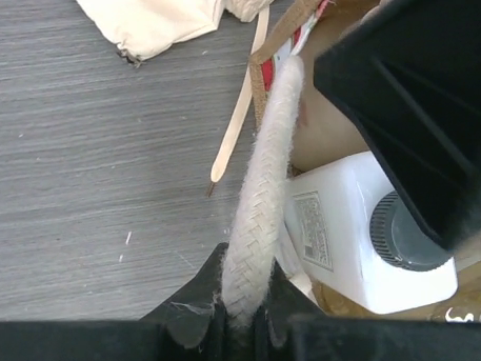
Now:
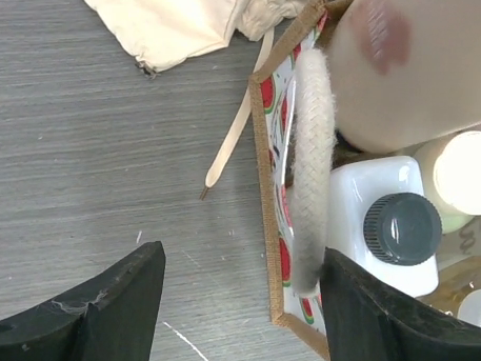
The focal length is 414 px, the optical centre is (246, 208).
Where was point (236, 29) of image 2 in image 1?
[225, 10]
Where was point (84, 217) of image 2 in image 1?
[70, 218]
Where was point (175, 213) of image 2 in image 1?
[165, 211]
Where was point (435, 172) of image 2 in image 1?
hidden
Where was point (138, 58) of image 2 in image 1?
[120, 46]
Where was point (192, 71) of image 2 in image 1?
[179, 57]
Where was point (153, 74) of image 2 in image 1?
[137, 62]
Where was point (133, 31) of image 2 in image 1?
[113, 16]
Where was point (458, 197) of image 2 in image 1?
hidden
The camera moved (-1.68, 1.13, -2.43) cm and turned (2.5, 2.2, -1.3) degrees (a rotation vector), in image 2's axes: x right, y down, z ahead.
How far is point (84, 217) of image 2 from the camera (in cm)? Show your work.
In image 1: (70, 218)
Lens distortion: small
With the camera's turn undone = (70, 218) rotated by (-2.5, -2.2, 1.3) degrees = (50, 232)
Disparity in x = 50 - 84 = -34 px
Pixels from centre = 50 - 246 = -196 px
Depth = (focal length × move right - pixels from centre × move ahead) / disparity = (414 × (-1.68) - (-196) × (-2.43)) / (-34) = (-695.52 - 476.28) / (-34) = -1171.8 / (-34) = 34.5 cm
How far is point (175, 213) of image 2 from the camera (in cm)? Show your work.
In image 1: (165, 211)
Lens distortion: small
With the camera's turn undone = (165, 211) rotated by (-2.5, -2.2, 1.3) degrees = (148, 227)
Disparity in x = 148 - 175 = -27 px
Pixels from centre = 148 - 246 = -98 px
Depth = (focal length × move right - pixels from centre × move ahead) / disparity = (414 × (-1.68) - (-98) × (-2.43)) / (-27) = (-695.52 - 238.14) / (-27) = -933.66 / (-27) = 34.6 cm
